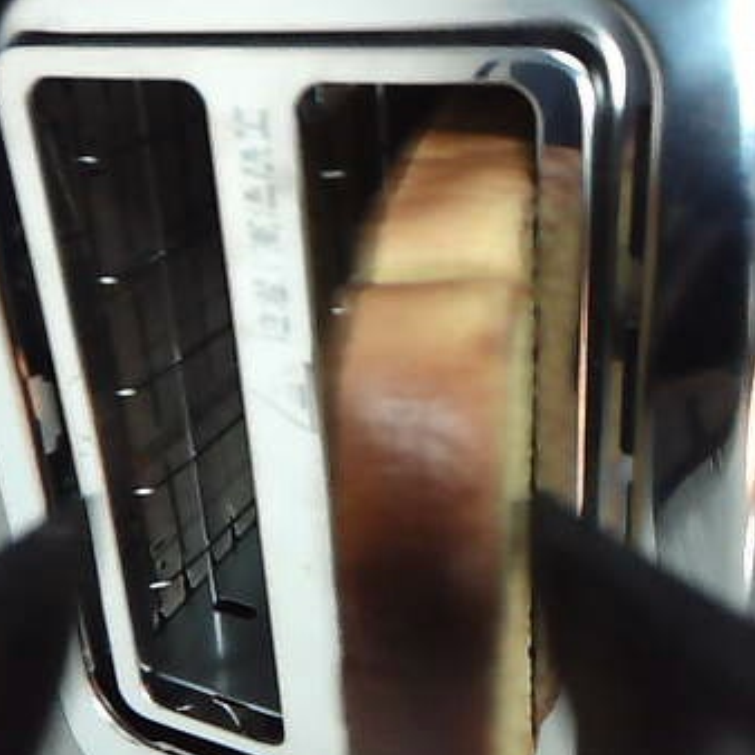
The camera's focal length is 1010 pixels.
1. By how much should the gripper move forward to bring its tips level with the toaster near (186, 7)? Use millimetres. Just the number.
55
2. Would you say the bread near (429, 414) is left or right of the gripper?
right
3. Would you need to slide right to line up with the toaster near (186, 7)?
No
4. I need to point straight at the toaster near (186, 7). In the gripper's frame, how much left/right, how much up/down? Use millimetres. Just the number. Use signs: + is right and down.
-20, -62
